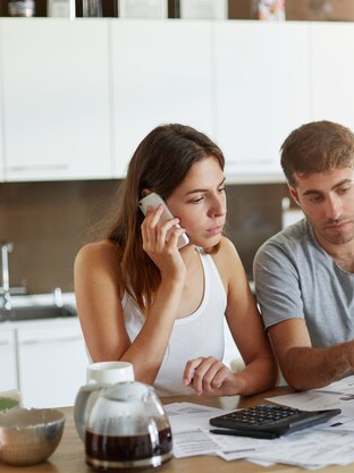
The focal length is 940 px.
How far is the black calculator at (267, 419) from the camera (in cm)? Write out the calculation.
Endpoints: (210, 430), (340, 410)
True size: about 25.4 cm
Size in pixels = sqrt((340 - 210)^2 + (430 - 410)^2) = 132 px
Distance = focal length * true size / size in pixels = 940 * 25.4 / 132 = 180.9 cm
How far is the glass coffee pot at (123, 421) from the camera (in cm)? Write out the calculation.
Endpoints: (128, 381), (128, 471)
True size: about 15.0 cm
Size in pixels = 471 - 381 = 90 px
Distance = focal length * true size / size in pixels = 940 * 15.0 / 90 = 156.7 cm
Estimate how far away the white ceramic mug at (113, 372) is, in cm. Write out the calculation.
Endpoints: (86, 374), (134, 372)
True size: about 8.6 cm
Size in pixels = sqrt((134 - 86)^2 + (374 - 372)^2) = 48 px
Distance = focal length * true size / size in pixels = 940 * 8.6 / 48 = 168.4 cm
